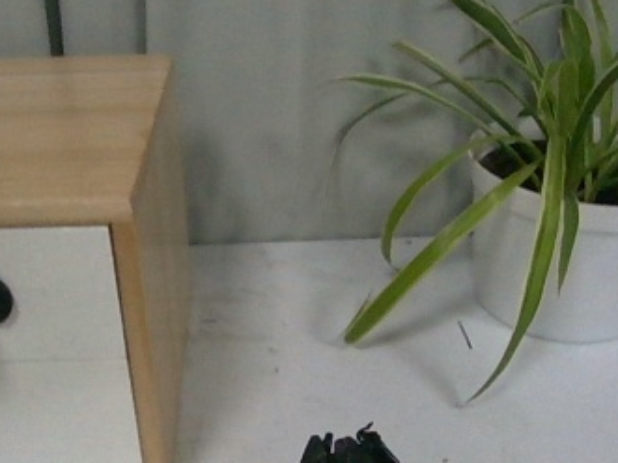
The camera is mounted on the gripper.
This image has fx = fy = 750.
1. How far off is the drawer located at (66, 267) from whoever took this picture? Measure in centimeters.
34.5 cm
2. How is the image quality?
Slightly soft and grainy, with muted light.
3. the depth at the point at (480, 456)? Measure in centimeters.
48.3 cm
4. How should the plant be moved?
Hold the pot, not the leaves.
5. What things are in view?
A wooden cabinet with a white front and a leafy green plant in a white pot are on a white surface, with a grey backdrop behind.
6. Please report how much more distance separates the camera from the point at (518, 333) than from the point at (165, 400). Measure in centimeters.
7.6 cm
